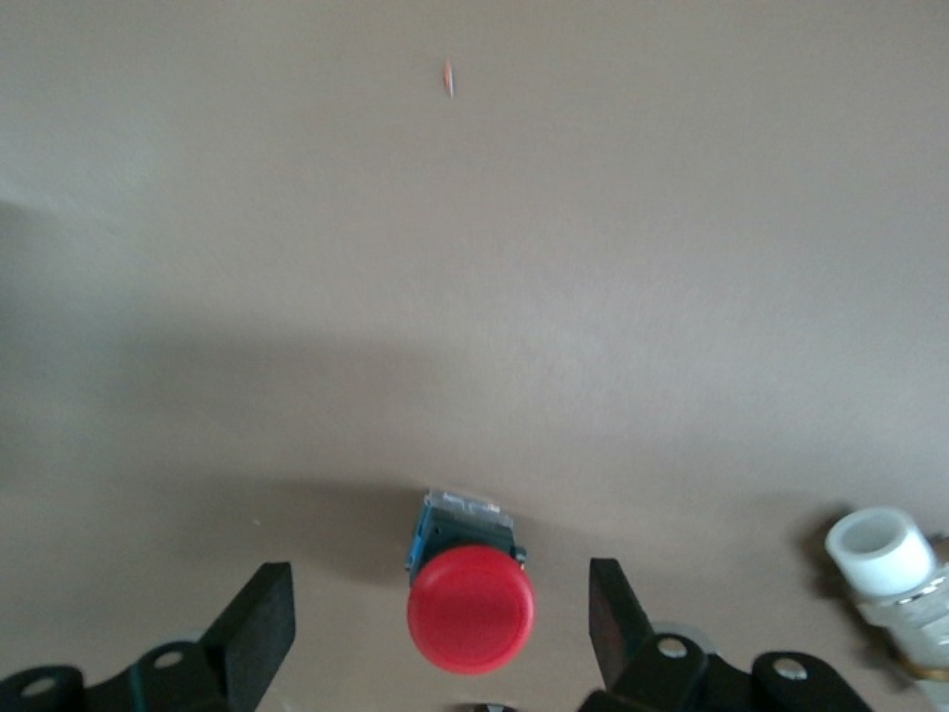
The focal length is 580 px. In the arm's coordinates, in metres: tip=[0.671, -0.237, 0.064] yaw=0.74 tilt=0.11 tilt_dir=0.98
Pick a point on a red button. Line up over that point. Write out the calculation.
Red button: at (470, 607)
Spot straight below the gripper: (443, 579)
Offset right in the picture ~ 0.007 m
Offset up in the picture ~ -0.008 m
Picture right, in the arm's axes = (cos(yaw), sin(yaw)) = (cos(0.74), sin(0.74)) = (0.738, 0.674)
Picture up, in the arm's axes = (-sin(yaw), cos(yaw)) = (-0.674, 0.738)
Move = offset right * picture right + offset up * picture up = 0.007 * (0.738, 0.674) + (-0.008) * (-0.674, 0.738) = (0.011, -0.001) m
New position = tip + move = (0.671, -0.237) + (0.011, -0.001) = (0.682, -0.238) m
Distance to move = sqrt(0.011**2 + (-0.001)**2) = 0.011 m
Lined up already (within 0.02 m)? 0.011 < 0.02, so yes
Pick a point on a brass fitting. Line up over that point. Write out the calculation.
Brass fitting: at (887, 556)
Spot straight below the gripper: (443, 579)
Offset right in the picture ~ 0.174 m
Offset up in the picture ~ -0.020 m (measured parallel to the ground, though from here the point appears above the landing spot)
Picture right, in the arm's axes = (cos(yaw), sin(yaw)) = (cos(0.74), sin(0.74)) = (0.738, 0.674)
Picture up, in the arm's axes = (-sin(yaw), cos(yaw)) = (-0.674, 0.738)
Move = offset right * picture right + offset up * picture up = 0.174 * (0.738, 0.674) + (-0.020) * (-0.674, 0.738) = (0.142, 0.103) m
New position = tip + move = (0.671, -0.237) + (0.142, 0.103) = (0.813, -0.134) m
Distance to move = sqrt(0.142**2 + 0.103**2) = 0.175 m
Lined up already (within 0.02 m)? 0.175 >= 0.02, so no
